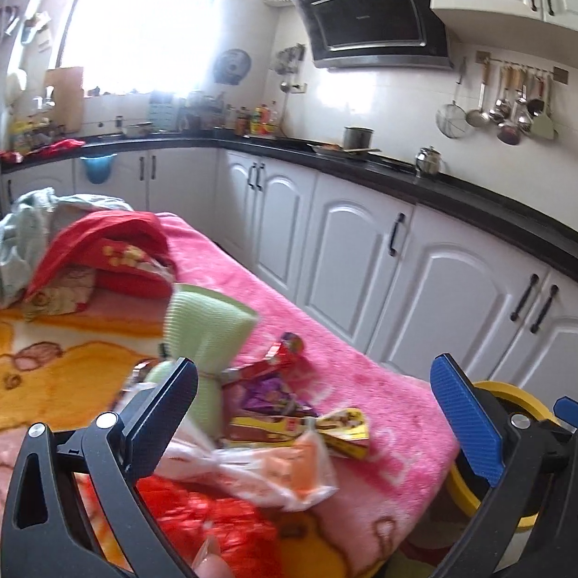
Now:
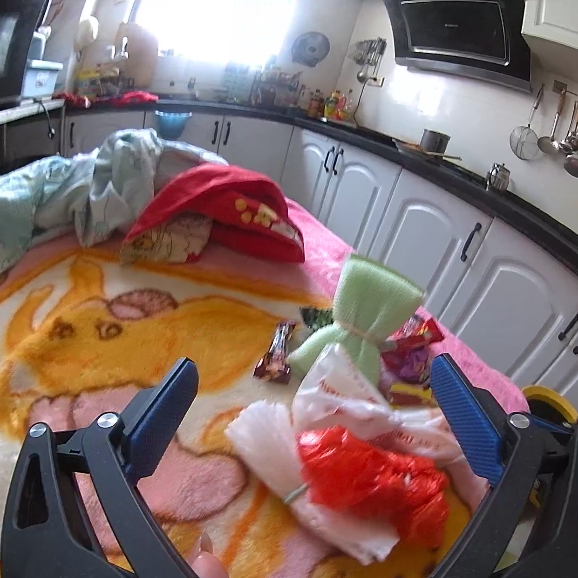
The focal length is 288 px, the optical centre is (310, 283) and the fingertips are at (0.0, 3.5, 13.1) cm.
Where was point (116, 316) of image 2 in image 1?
[18, 368]
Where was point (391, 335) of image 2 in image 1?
[228, 365]
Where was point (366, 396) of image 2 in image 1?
[181, 434]
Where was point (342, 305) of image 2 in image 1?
[168, 340]
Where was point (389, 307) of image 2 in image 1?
[212, 337]
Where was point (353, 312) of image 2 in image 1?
[178, 347]
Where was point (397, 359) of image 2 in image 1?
[244, 390]
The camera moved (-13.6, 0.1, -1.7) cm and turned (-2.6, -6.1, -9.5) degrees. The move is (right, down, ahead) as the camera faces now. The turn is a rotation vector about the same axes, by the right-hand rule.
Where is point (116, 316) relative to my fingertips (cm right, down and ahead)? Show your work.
Match in image 1: (18, 368)
Lens distortion: too large to triangulate
Depth ~ 24.9 cm
Right of the camera ~ -20.2 cm
Down from the camera ~ 3.4 cm
From the fingertips = (right, down, depth) - fingertips = (-20.2, 3.4, 24.9) - (0.0, 3.5, 13.1) = (-20.2, -0.1, 11.8) cm
Between the fingers? no
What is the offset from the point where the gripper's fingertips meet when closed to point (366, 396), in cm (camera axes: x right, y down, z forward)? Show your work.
Match in image 1: (181, 434)
Lens distortion: too large to triangulate
Depth ~ 20.9 cm
Right of the camera ~ 4.4 cm
Down from the camera ~ 8.8 cm
From the fingertips = (right, down, depth) - fingertips = (4.4, 8.8, 20.9) - (0.0, 3.5, 13.1) = (4.4, 5.3, 7.8) cm
Between the fingers? no
